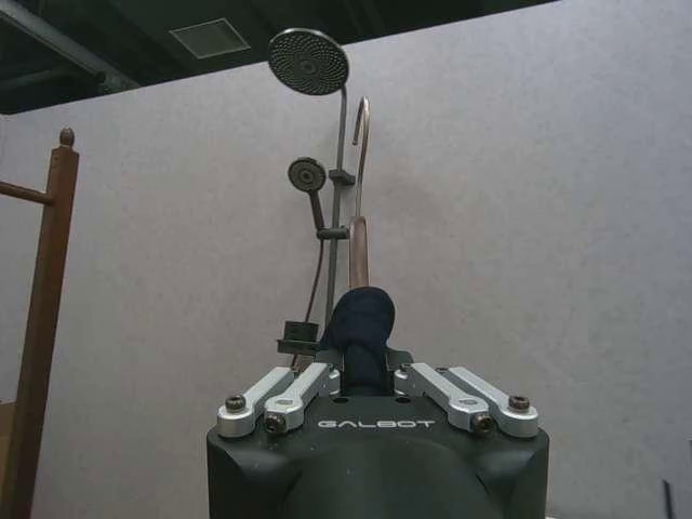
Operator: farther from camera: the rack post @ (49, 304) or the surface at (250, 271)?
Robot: That would be the surface at (250, 271).
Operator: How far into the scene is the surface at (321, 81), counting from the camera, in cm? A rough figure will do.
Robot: Around 119 centimetres.
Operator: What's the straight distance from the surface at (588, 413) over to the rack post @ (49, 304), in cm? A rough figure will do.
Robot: About 127 centimetres apart.
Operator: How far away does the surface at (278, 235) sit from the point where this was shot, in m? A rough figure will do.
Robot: Depth: 1.51 metres.
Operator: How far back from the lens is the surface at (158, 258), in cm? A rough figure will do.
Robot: Close to 172 centimetres.
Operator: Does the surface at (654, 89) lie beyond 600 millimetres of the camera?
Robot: yes
